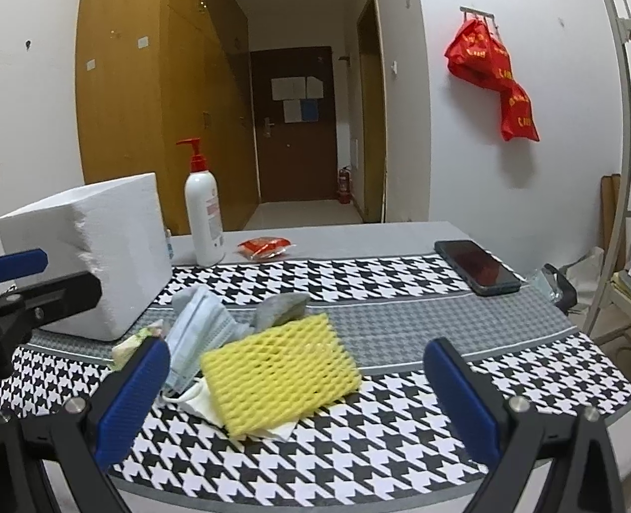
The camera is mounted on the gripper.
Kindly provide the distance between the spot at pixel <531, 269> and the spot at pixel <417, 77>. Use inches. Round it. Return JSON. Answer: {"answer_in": 50}
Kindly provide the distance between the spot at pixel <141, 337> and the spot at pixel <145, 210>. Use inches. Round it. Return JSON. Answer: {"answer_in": 7}
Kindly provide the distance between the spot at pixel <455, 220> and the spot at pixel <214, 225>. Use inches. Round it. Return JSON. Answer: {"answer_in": 50}
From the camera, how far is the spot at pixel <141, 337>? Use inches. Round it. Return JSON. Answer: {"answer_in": 9}
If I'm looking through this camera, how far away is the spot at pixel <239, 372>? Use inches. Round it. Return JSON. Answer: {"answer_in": 8}
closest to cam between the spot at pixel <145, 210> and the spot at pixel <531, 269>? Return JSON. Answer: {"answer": "spot at pixel <145, 210>"}
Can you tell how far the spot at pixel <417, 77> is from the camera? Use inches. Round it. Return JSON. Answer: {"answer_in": 50}
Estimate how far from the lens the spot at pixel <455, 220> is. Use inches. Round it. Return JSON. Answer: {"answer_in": 55}
